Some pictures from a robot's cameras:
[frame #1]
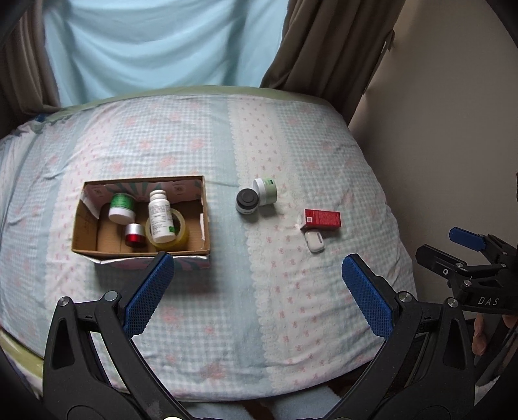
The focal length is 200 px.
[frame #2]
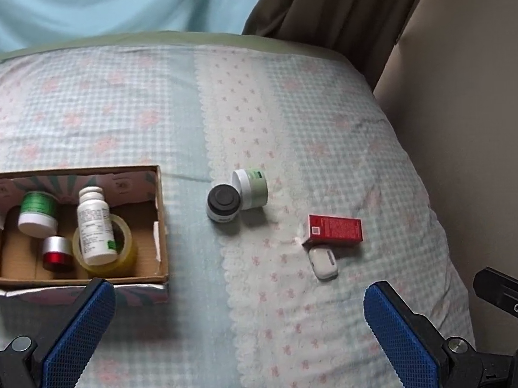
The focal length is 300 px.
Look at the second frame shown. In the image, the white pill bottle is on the left.
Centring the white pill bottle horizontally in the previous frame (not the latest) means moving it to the right.
